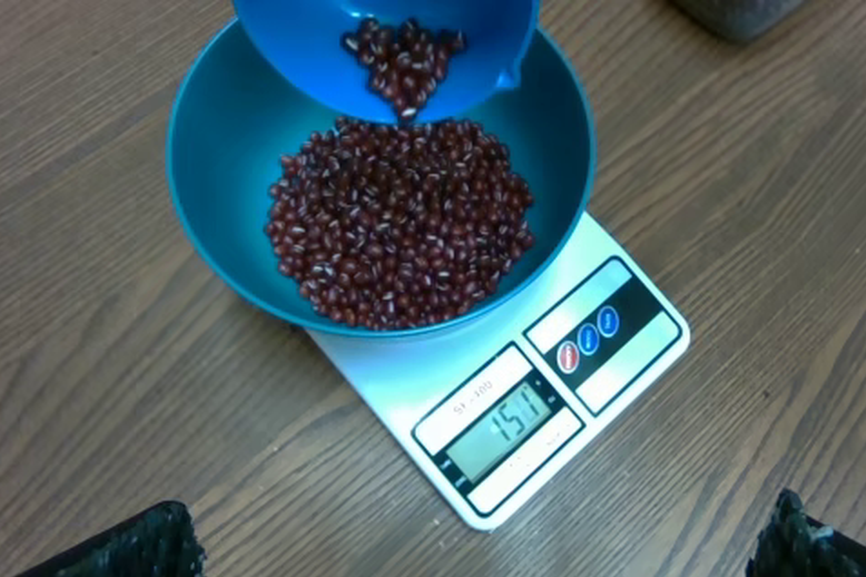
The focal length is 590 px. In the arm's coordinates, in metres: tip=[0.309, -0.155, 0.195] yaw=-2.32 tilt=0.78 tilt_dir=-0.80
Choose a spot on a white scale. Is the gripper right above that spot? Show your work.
White scale: at (494, 392)
Going straight down, the gripper lands at: (463, 527)
Offset right in the picture ≈ 0.014 m
Offset up in the picture ≈ 0.063 m
Picture right, in the arm's axes = (cos(yaw), sin(yaw)) = (cos(-2.32), sin(-2.32)) = (-0.681, -0.732)
Picture up, in the arm's axes = (-sin(yaw), cos(yaw)) = (0.732, -0.681)
Move = offset right · picture right + offset up · picture up = 0.014 · (-0.681, -0.732) + 0.063 · (0.732, -0.681) = (0.037, -0.053) m
Target = tip + move = (0.309, -0.155) + (0.037, -0.053) = (0.346, -0.208) m
Distance to move = √(0.037² + (-0.053)²) = 0.065 m
Lined up (within 0.02 m)? 0.065 ≥ 0.02, so no
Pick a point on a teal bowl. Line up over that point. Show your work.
Teal bowl: at (244, 118)
Going straight down, the gripper lands at: (463, 527)
Offset right in the picture ≈ -0.105 m
Offset up in the picture ≈ 0.174 m
Picture right, in the arm's axes = (cos(yaw), sin(yaw)) = (cos(-2.32), sin(-2.32)) = (-0.681, -0.732)
Picture up, in the arm's axes = (-sin(yaw), cos(yaw)) = (0.732, -0.681)
Move = offset right · picture right + offset up · picture up = -0.105 · (-0.681, -0.732) + 0.174 · (0.732, -0.681) = (0.199, -0.042) m
Target = tip + move = (0.309, -0.155) + (0.199, -0.042) = (0.508, -0.197) m
Distance to move = √(0.199² + (-0.042)²) = 0.203 m
Lined up to begin with (within 0.02 m)? 0.203 ≥ 0.02, so no
